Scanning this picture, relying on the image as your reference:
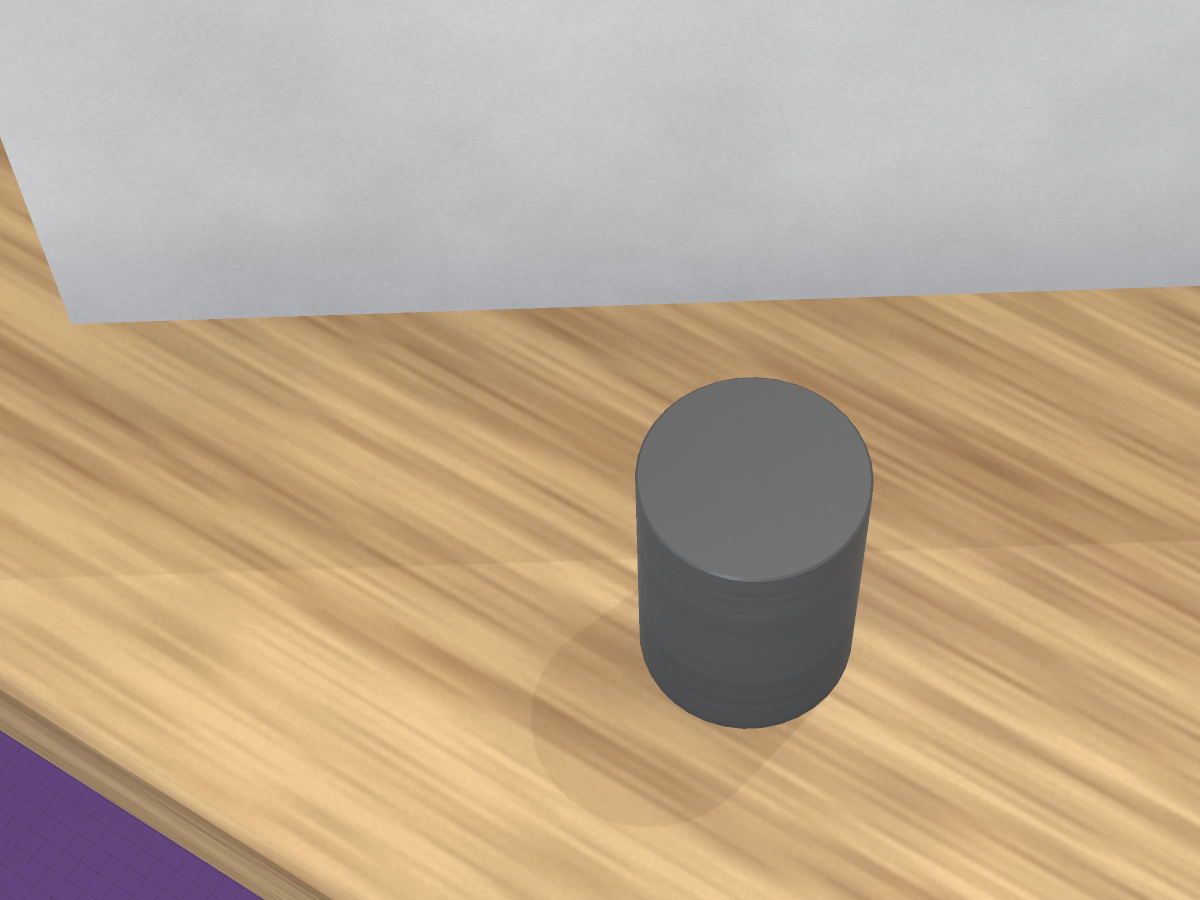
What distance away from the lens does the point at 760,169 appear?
0.404m

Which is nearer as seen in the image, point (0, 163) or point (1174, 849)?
point (1174, 849)

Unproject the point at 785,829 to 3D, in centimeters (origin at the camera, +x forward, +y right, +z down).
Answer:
(38.4, 3.0, 6.1)

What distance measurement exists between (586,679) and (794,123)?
9.8cm

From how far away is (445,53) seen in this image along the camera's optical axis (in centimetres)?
37.7

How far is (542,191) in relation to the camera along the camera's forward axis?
40.8cm

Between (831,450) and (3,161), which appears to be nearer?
(831,450)

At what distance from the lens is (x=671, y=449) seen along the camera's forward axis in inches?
14.21

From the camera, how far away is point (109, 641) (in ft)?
1.327

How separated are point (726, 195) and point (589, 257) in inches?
1.15

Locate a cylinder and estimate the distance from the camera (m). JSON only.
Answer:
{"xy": [750, 549], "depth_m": 0.352}

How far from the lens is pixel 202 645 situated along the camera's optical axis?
0.404 metres

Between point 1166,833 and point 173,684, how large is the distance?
0.537 ft

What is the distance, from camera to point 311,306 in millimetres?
436

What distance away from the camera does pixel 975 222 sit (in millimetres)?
418

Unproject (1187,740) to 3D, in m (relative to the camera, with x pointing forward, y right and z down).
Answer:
(0.390, 0.095, 0.047)

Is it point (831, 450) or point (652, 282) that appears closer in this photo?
point (831, 450)

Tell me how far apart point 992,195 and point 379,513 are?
119 millimetres
